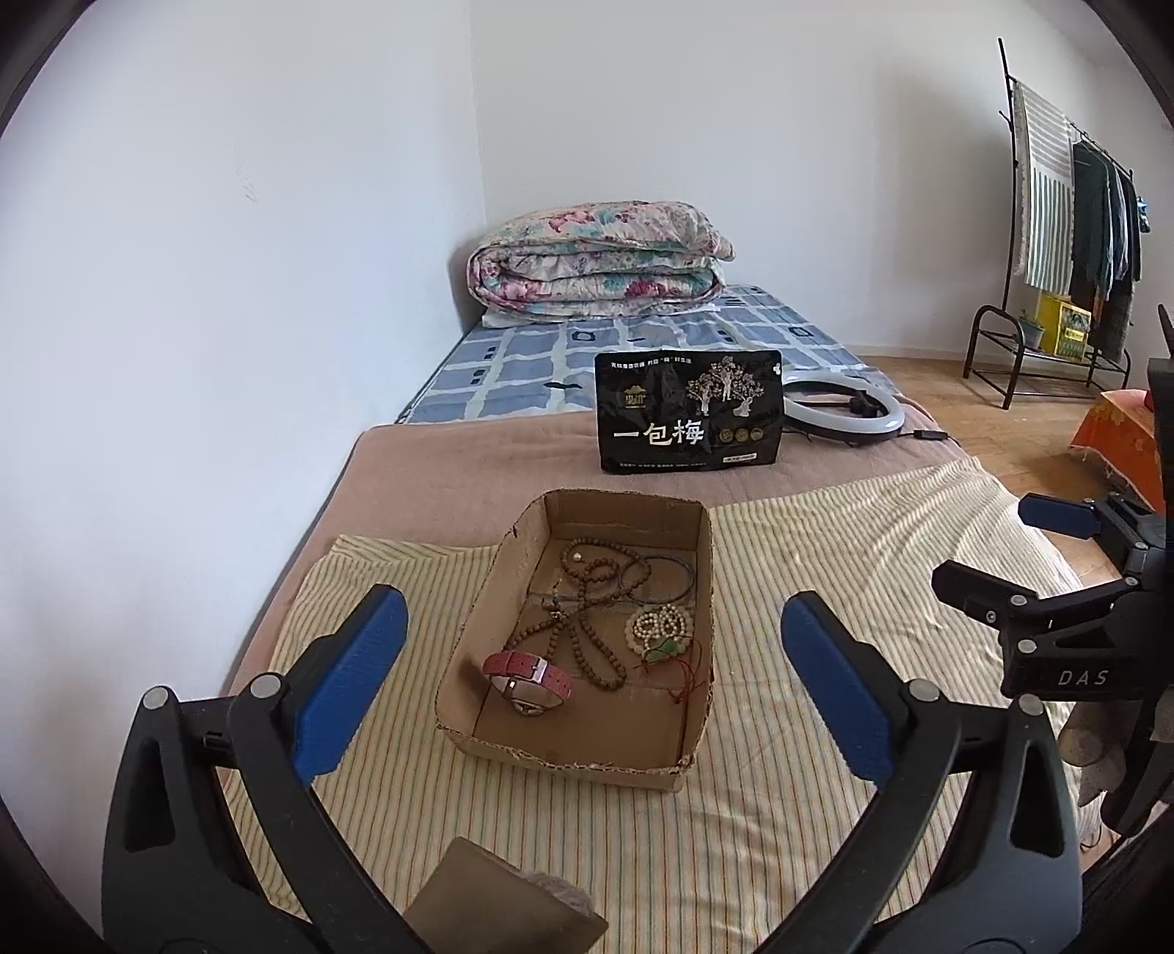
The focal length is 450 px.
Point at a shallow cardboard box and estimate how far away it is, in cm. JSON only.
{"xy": [682, 565], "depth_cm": 42.3}
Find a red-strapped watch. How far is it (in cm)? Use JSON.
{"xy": [527, 676], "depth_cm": 27.2}
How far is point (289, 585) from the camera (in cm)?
42.2
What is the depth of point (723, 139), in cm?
132.6
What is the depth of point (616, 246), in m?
1.110
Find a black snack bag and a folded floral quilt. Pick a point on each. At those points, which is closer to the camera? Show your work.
Black snack bag: at (686, 410), depth: about 54.1 cm
Folded floral quilt: at (594, 260), depth: about 115.3 cm
Compare the depths: 54.1 < 115.3
Closer: black snack bag
